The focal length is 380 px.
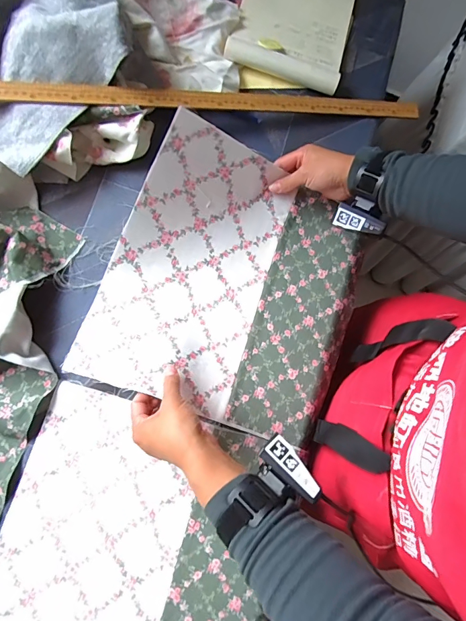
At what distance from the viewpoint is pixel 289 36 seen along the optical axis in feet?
2.081

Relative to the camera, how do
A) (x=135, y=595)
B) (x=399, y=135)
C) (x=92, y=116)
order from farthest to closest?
(x=399, y=135) → (x=92, y=116) → (x=135, y=595)

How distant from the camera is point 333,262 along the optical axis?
1.862 ft

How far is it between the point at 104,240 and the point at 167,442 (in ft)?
0.995

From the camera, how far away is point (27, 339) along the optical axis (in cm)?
47.9

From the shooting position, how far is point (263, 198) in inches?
21.91

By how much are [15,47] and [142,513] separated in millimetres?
608

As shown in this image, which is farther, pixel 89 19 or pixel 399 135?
pixel 399 135

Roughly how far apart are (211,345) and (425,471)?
316 millimetres

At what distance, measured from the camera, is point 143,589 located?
0.456 metres

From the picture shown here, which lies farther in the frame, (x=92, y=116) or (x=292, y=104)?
(x=292, y=104)

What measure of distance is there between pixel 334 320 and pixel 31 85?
51.5 cm

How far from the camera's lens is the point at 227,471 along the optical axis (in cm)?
36.9

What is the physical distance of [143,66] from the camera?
55.7 centimetres

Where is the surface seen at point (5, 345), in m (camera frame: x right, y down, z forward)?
(-0.276, 0.042, 0.460)

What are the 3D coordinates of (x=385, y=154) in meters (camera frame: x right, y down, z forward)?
(0.186, -0.190, 0.463)

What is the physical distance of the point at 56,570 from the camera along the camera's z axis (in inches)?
17.85

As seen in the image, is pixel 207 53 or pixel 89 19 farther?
pixel 207 53

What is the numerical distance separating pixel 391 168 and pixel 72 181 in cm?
43.4

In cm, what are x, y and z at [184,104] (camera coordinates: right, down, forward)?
(-7.0, -29.6, 54.3)

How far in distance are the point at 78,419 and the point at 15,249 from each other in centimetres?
23.1

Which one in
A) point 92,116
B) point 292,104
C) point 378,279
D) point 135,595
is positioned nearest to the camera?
point 135,595

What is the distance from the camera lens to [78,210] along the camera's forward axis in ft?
1.800
